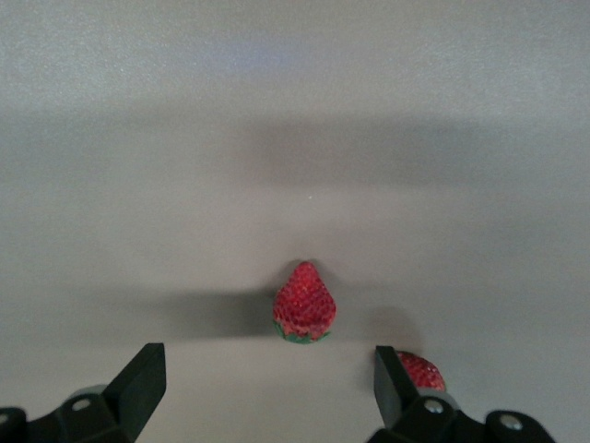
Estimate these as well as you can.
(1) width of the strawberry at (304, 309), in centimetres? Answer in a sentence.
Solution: The strawberry at (304, 309) has a width of 3.0 centimetres.
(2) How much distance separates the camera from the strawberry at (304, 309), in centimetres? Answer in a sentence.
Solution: Along the camera's viewing axis, the strawberry at (304, 309) is 16.8 centimetres out.
